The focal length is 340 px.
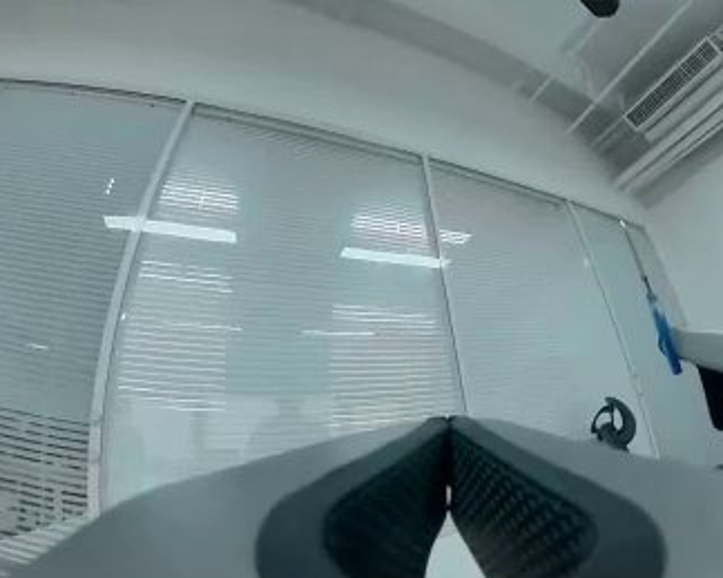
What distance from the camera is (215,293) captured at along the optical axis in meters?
1.05

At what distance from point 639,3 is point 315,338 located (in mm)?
2996

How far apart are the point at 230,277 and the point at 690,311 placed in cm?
316.6

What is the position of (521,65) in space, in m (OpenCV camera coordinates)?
(1.194, -1.776, 2.103)

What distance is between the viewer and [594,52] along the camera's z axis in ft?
5.90

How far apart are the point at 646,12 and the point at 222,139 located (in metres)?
2.93

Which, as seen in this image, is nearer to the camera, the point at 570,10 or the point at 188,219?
the point at 188,219

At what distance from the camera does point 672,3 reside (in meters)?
1.23

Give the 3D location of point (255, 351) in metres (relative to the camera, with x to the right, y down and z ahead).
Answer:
(-0.319, 0.188, 1.028)

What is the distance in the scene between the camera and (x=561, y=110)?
2.40m

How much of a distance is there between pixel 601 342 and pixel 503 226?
0.84 m

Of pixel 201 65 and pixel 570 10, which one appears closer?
pixel 201 65

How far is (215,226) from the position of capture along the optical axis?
114.0cm

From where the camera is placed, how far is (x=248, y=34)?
5.125 ft

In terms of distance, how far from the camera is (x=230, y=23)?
155.7 cm

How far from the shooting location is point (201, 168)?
3.963ft

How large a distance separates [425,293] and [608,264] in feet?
4.79

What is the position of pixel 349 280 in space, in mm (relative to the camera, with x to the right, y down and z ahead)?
(-45, -31, 1221)

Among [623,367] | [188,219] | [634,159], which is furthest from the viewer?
[634,159]

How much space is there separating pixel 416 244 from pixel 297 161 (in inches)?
23.77

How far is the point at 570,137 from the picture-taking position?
240.8cm

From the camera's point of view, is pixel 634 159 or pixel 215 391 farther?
pixel 634 159

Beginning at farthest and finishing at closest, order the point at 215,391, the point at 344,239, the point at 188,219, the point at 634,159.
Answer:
the point at 634,159 > the point at 344,239 > the point at 188,219 > the point at 215,391
